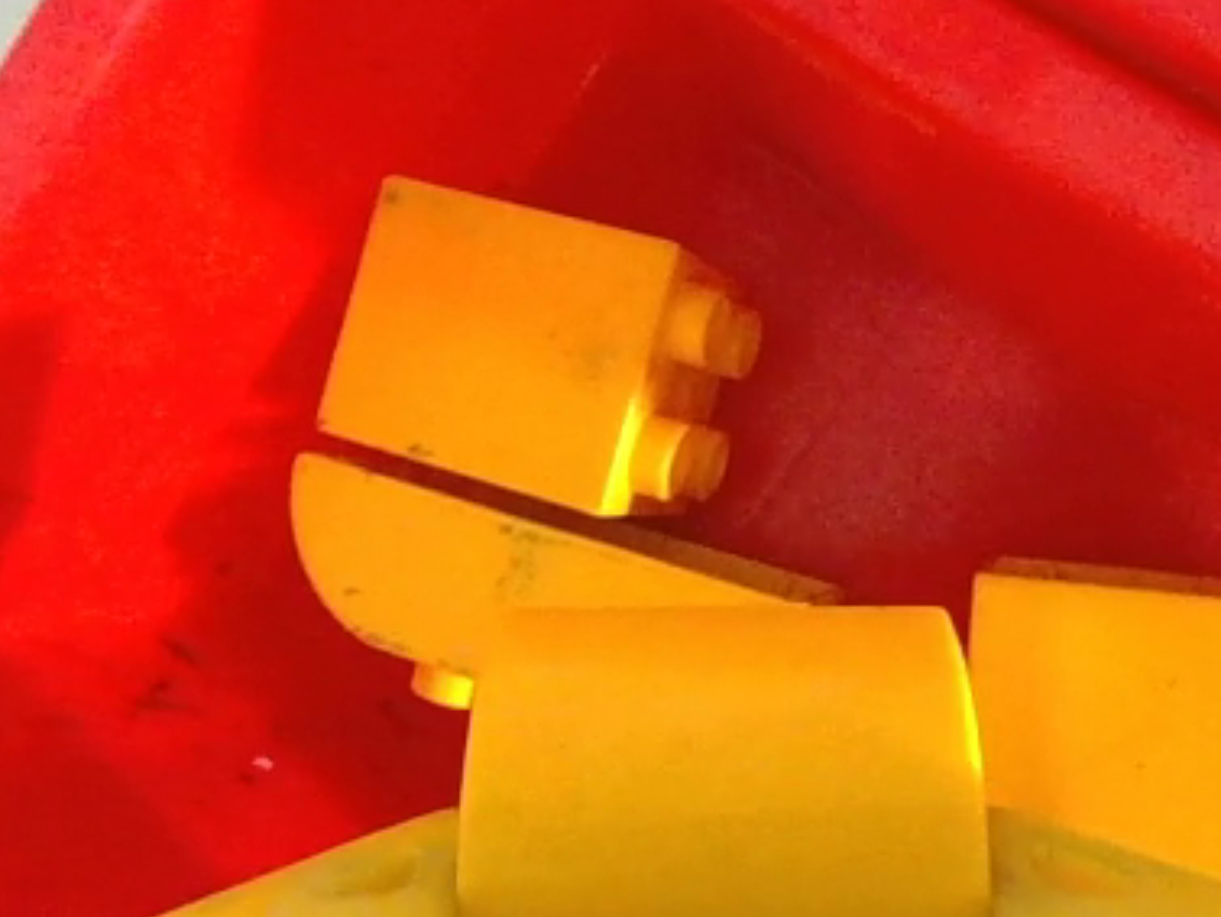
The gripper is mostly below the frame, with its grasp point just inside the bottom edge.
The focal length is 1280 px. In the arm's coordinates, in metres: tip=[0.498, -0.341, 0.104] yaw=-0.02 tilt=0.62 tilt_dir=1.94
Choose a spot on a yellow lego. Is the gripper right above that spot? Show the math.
Yellow lego: pixel (532, 351)
Going straight down, the gripper lands at: (723, 884)
Offset right in the picture ≈ -0.031 m
Offset up in the picture ≈ 0.046 m
Picture right, in the arm's axes = (cos(yaw), sin(yaw)) = (cos(-0.02), sin(-0.02)) = (1.000, -0.020)
Picture up, in the arm's axes = (-sin(yaw), cos(yaw)) = (0.020, 1.000)
Move = offset right × picture right + offset up × picture up = -0.031 × (1.000, -0.020) + 0.046 × (0.020, 1.000) = (-0.030, 0.047) m
Target = tip + move = (0.498, -0.341) + (-0.030, 0.047) = (0.468, -0.294) m
Distance to move = √((-0.030)² + 0.047²) = 0.056 m
Lined up (within 0.02 m)? 0.056 ≥ 0.02, so no
